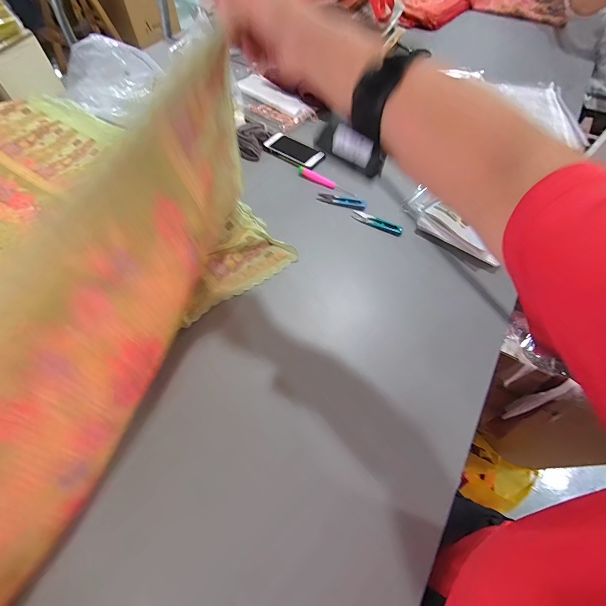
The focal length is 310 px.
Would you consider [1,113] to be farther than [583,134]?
No

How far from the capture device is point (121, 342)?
34.3 centimetres

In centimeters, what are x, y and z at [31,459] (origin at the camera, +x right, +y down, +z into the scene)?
(-25.9, 15.0, 29.9)

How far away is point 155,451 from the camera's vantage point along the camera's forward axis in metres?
0.448

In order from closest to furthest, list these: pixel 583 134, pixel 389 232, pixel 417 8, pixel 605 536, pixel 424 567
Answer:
pixel 605 536
pixel 424 567
pixel 389 232
pixel 583 134
pixel 417 8

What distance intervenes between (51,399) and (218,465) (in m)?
0.260

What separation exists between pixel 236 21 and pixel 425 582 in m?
0.632

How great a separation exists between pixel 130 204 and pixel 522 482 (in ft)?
3.478

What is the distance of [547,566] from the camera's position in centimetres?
20.2

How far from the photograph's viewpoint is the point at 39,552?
0.330m

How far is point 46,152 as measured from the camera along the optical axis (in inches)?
24.72

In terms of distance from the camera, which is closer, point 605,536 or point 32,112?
point 605,536

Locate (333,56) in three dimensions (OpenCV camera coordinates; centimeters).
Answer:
(2.7, -22.0, 28.0)

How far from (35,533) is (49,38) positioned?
2428 millimetres

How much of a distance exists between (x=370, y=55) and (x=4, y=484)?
49.8 centimetres

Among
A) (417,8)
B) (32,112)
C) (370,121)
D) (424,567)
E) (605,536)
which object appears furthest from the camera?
(417,8)

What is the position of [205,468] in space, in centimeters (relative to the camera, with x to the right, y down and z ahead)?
(-14.6, 24.7, 46.8)

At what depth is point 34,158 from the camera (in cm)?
62.0

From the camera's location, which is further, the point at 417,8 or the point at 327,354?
the point at 417,8

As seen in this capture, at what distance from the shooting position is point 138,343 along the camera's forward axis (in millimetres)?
363

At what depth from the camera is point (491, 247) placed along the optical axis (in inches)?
10.37

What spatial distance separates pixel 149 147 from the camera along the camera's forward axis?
12.28 inches

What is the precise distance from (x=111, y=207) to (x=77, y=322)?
115mm
